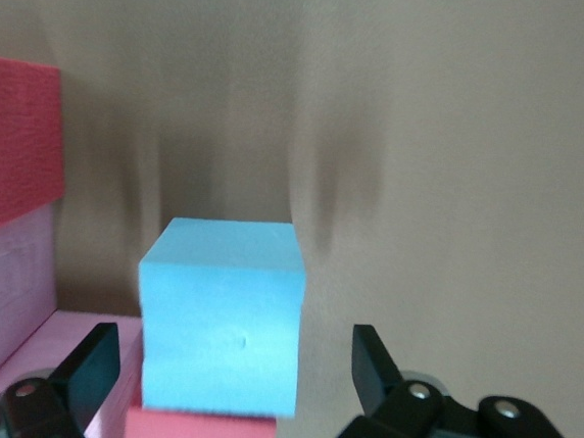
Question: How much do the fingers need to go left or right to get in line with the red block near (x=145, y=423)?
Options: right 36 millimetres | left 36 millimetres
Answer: left 36 millimetres

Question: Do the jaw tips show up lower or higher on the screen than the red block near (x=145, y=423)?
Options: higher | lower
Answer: higher

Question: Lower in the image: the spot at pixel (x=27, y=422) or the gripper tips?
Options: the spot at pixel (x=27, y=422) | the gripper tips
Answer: the spot at pixel (x=27, y=422)

